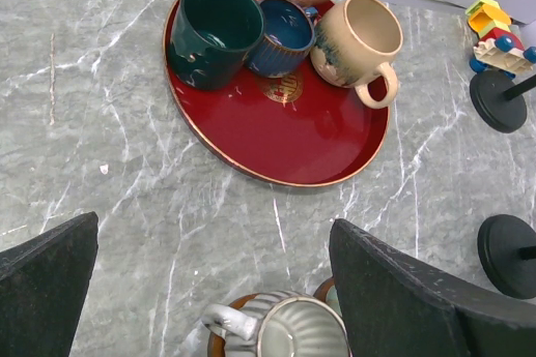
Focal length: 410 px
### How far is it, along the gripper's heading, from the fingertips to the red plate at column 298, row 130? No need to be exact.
Approximately 28 centimeters.

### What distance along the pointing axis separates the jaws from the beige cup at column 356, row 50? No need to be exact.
The beige cup at column 356, row 50 is 32 centimeters ahead.

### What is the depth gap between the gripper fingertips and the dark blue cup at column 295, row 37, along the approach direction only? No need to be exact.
Roughly 36 centimeters ahead of the tips.

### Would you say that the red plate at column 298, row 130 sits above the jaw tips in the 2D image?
Yes.

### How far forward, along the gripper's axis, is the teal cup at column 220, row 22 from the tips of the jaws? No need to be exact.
The teal cup at column 220, row 22 is 34 centimeters ahead.

